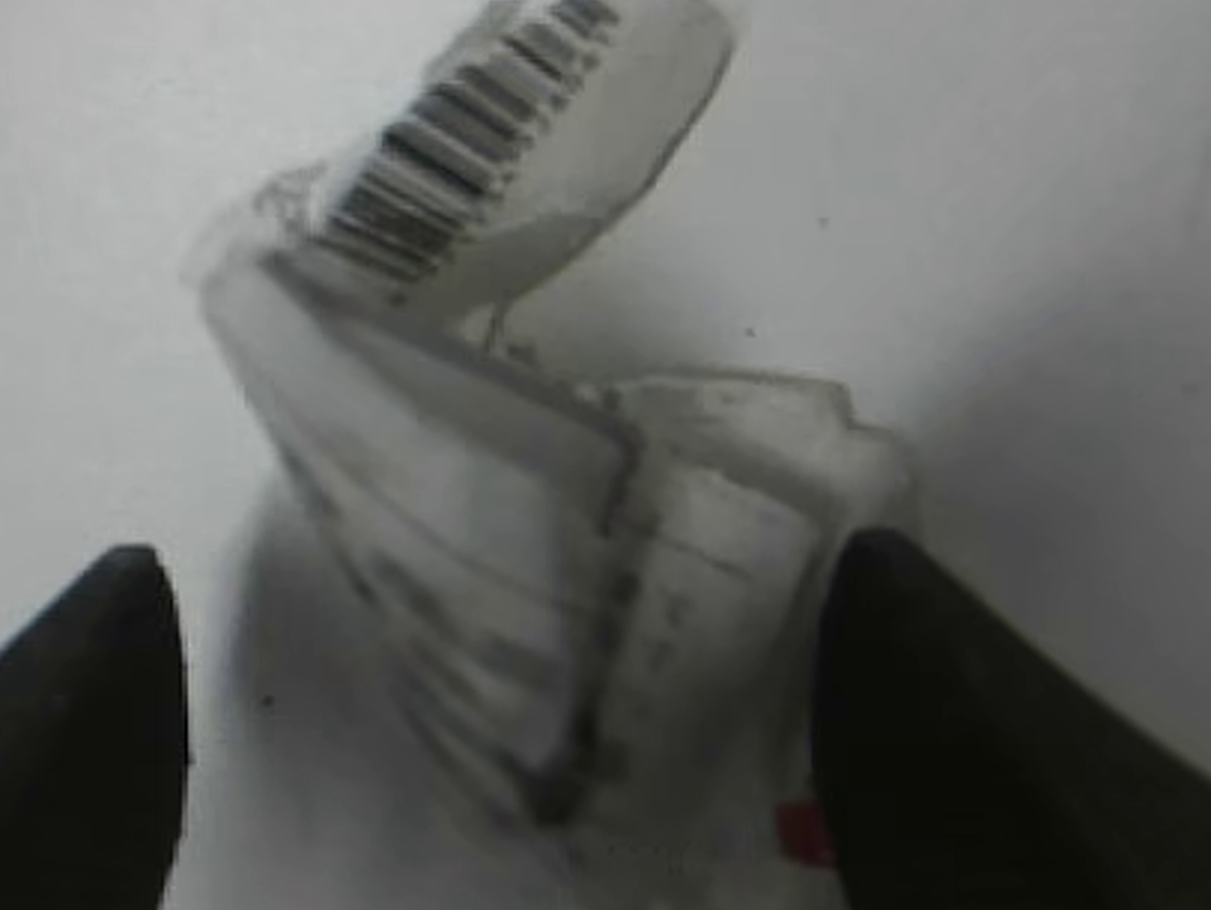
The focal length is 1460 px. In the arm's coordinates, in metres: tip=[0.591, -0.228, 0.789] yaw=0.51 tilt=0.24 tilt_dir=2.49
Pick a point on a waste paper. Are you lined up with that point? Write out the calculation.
Waste paper: pixel (556, 559)
Spot straight below the gripper: (504, 661)
Gap right in the picture ≈ 0.005 m
Gap up in the picture ≈ 0.015 m
Picture right, in the arm's axes = (cos(yaw), sin(yaw)) = (cos(0.51), sin(0.51)) = (0.873, 0.488)
Picture up, in the arm's axes = (-sin(yaw), cos(yaw)) = (-0.488, 0.873)
Move = gap right · picture right + gap up · picture up = 0.005 · (0.873, 0.488) + 0.015 · (-0.488, 0.873) = (-0.003, 0.016) m
New position = tip + move = (0.591, -0.228) + (-0.003, 0.016) = (0.588, -0.212) m
Length of the move = √((-0.003)² + 0.016²) = 0.016 m
Lined up (within 0.02 m)? 0.016 < 0.02, so yes
